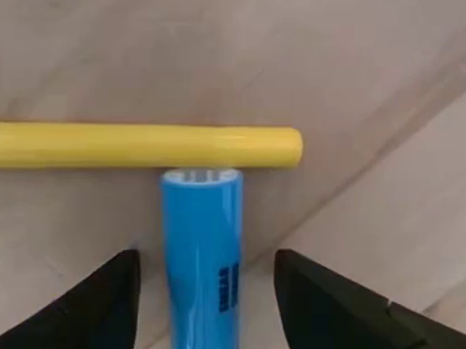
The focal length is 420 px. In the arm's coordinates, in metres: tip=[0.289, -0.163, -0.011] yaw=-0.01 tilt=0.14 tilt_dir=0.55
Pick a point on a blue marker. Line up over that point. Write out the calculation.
Blue marker: at (202, 285)
Spot straight below the gripper: (210, 272)
Error right in the picture ~ -0.005 m
Error up in the picture ~ 0.005 m, after correcting for the viewing angle (in raw pixels, the point is below the landing spot)
Picture right, in the arm's axes = (cos(yaw), sin(yaw)) = (cos(-0.01), sin(-0.01)) = (1.000, -0.010)
Picture up, in the arm's axes = (-sin(yaw), cos(yaw)) = (0.010, 1.000)
Move = error right * picture right + error up * picture up = -0.005 * (1.000, -0.010) + 0.005 * (0.010, 1.000) = (-0.005, 0.005) m
Target = tip + move = (0.289, -0.163) + (-0.005, 0.005) = (0.284, -0.158) m
Distance to move = sqrt((-0.005)**2 + 0.005**2) = 0.007 m
Lined up before moving (within 0.02 m)? 0.007 < 0.02, so yes
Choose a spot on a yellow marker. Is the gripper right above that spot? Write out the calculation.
Yellow marker: at (26, 147)
Spot straight below the gripper: (210, 272)
Error right in the picture ~ -0.042 m
Error up in the picture ~ 0.035 m
Picture right, in the arm's axes = (cos(yaw), sin(yaw)) = (cos(-0.01), sin(-0.01)) = (1.000, -0.010)
Picture up, in the arm's axes = (-sin(yaw), cos(yaw)) = (0.010, 1.000)
Move = error right * picture right + error up * picture up = -0.042 * (1.000, -0.010) + 0.035 * (0.010, 1.000) = (-0.042, 0.035) m
Target = tip + move = (0.289, -0.163) + (-0.042, 0.035) = (0.247, -0.128) m
Distance to move = sqrt((-0.042)**2 + 0.035**2) = 0.055 m
Lined up (within 0.02 m)? 0.055 >= 0.02, so no
